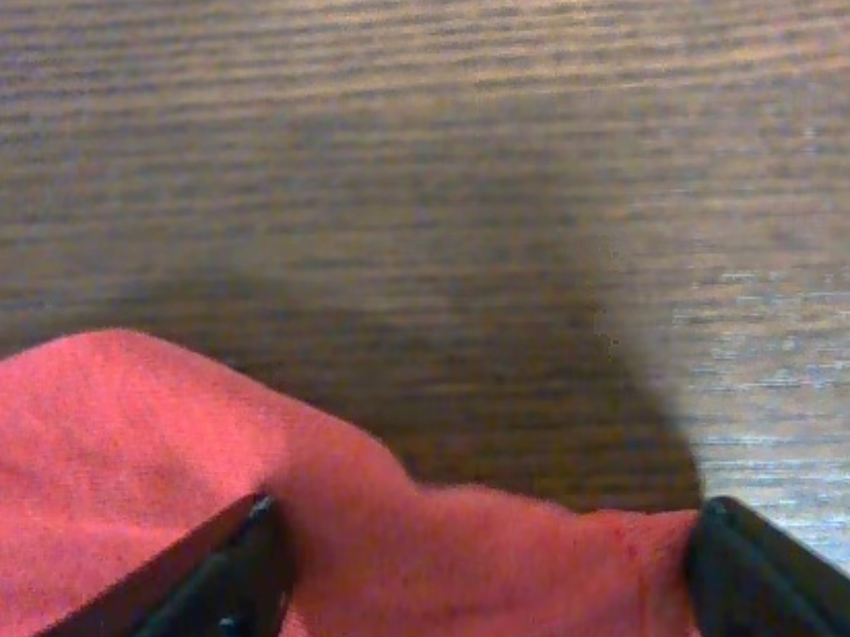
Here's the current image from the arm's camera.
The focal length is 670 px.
Query: Lateral offset direction of the ribbed red cloth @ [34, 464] relative to the TCP: left or right?
Result: left
Query: How far do you have to raise or lower the gripper, in its own frame, to point straight at the ribbed red cloth?
Result: up 13 mm
Query: Need depth of the ribbed red cloth from the camera.
Result: 98 mm
